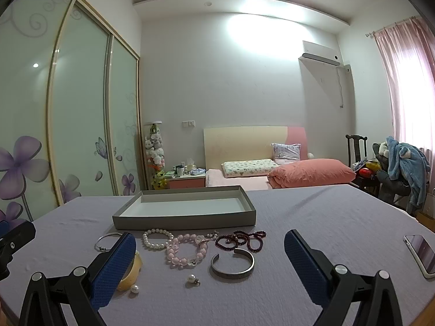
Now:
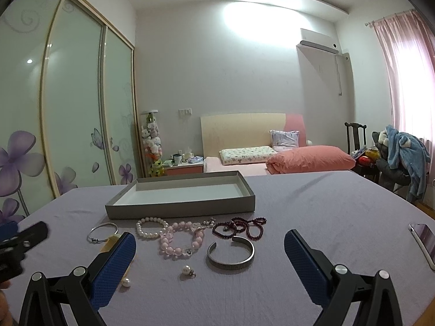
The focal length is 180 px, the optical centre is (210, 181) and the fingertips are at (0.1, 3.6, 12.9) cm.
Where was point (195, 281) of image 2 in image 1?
[200, 289]
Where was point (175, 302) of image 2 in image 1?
[181, 307]
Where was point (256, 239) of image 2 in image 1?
[256, 251]
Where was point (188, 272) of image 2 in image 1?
[193, 280]
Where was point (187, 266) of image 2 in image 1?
[193, 275]
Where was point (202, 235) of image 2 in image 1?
[206, 247]
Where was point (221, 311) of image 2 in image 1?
[223, 315]
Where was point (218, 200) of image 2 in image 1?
[220, 214]
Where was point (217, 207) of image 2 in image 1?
[220, 221]
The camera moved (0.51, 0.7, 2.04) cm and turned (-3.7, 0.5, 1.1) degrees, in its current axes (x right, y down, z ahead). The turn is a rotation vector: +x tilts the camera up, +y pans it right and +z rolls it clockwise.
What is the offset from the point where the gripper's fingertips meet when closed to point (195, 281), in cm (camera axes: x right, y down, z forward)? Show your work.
Match in image 1: (200, 289)
Lens distortion: too large to triangulate
Estimated depth ≈ 19.4 cm
Right of the camera ≈ -1.8 cm
Down from the camera ≈ 12.3 cm
From the fingertips = (right, down, depth) − fingertips = (-1.8, 12.3, 19.4) − (0.1, 3.6, 12.9) = (-1.9, 8.7, 6.5) cm
Between the fingers? no
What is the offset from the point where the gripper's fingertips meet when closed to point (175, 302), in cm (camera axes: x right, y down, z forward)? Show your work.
Match in image 1: (181, 307)
Lens distortion: too large to triangulate
Estimated depth ≈ 16.4 cm
Right of the camera ≈ -3.9 cm
Down from the camera ≈ 13.5 cm
From the fingertips = (right, down, depth) − fingertips = (-3.9, 13.5, 16.4) − (0.1, 3.6, 12.9) = (-4.0, 9.9, 3.5) cm
Between the fingers? no
